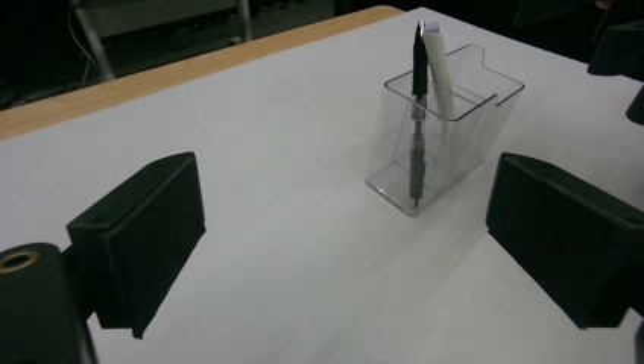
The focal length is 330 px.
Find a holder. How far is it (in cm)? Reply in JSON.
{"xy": [488, 105], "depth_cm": 24.0}
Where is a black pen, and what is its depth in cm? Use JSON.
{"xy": [419, 87], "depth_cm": 25.8}
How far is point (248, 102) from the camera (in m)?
0.406
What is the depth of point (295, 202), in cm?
29.6
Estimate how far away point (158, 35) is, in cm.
201.7
